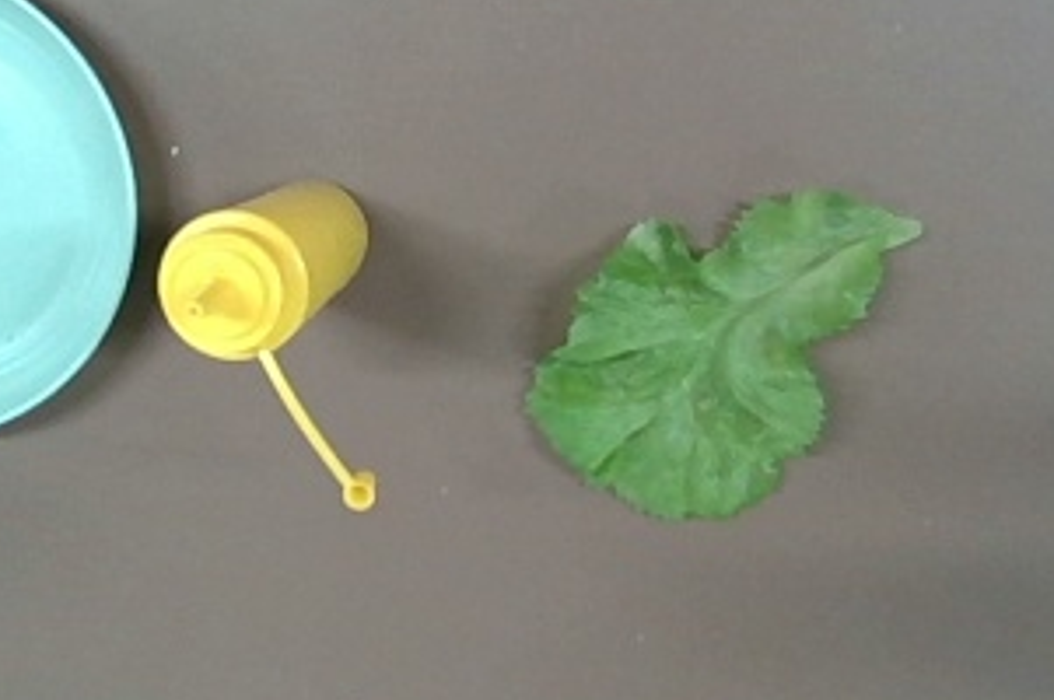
For the yellow squeeze bottle near (x=260, y=264) to come late in a sideways sweep across the picture, which side should the sweep start on, left or right?
right
To keep the yellow squeeze bottle near (x=260, y=264) from colliding with the green lettuce leaf, which sideways direction in the image should it not be moved, left or right?
right
